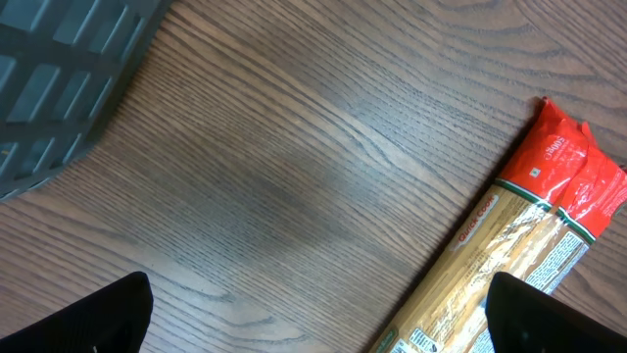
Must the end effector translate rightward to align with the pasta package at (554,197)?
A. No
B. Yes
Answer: B.
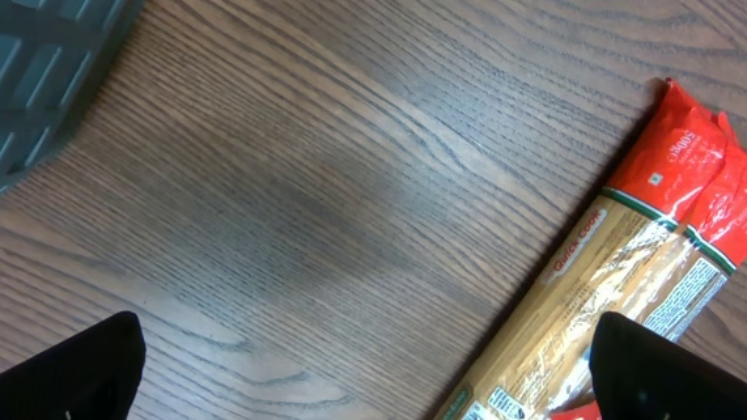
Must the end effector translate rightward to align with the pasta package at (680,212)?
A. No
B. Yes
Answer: B.
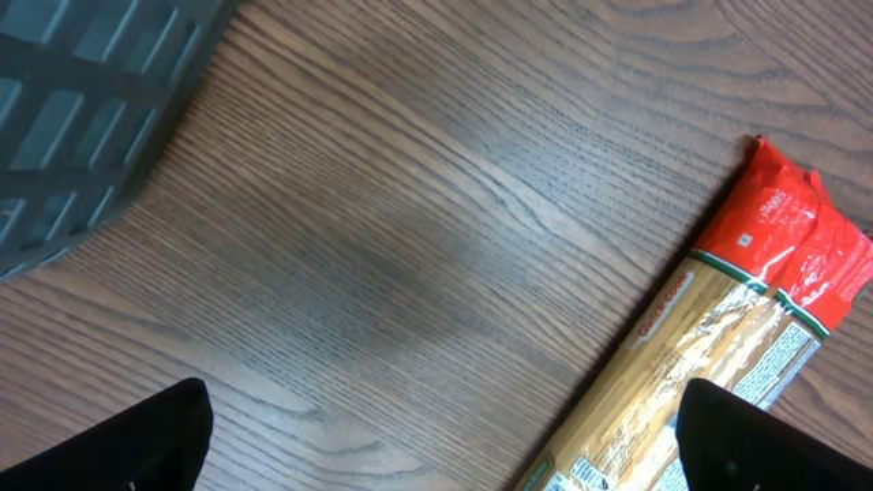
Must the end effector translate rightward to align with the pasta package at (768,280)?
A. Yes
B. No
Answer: A.
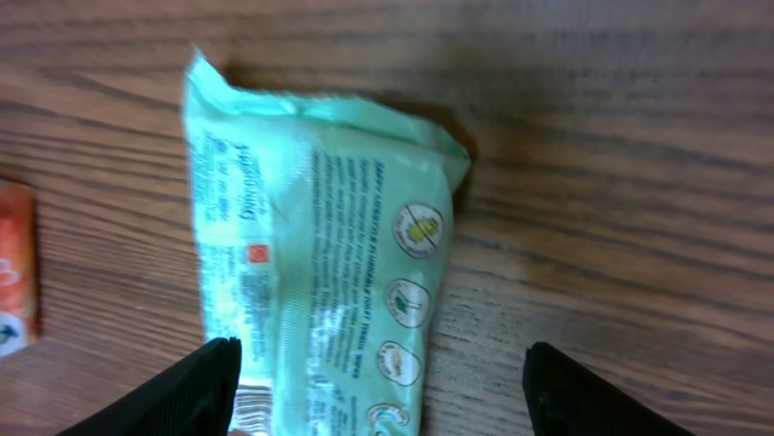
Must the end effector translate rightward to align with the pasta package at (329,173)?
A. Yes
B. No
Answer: B.
